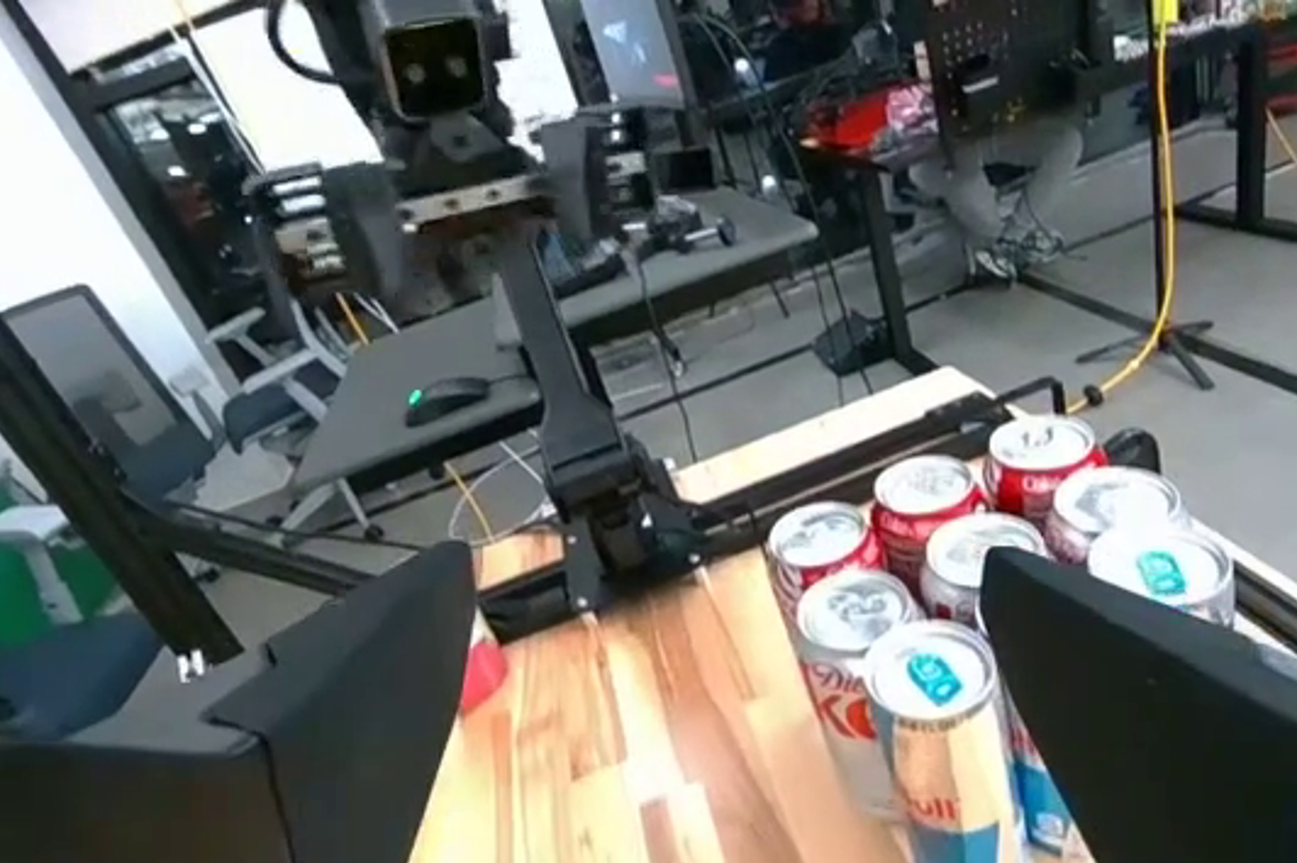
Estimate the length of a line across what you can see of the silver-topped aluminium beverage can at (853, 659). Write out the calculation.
Actual size ≈ 11.4 cm
Edge pixels: (843, 779), (861, 568)
Apparent size = √((861 - 843)² + (779 - 568)²) = 212 px
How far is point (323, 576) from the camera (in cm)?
66.2
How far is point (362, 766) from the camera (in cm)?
7.4
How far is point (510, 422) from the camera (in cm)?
106.9
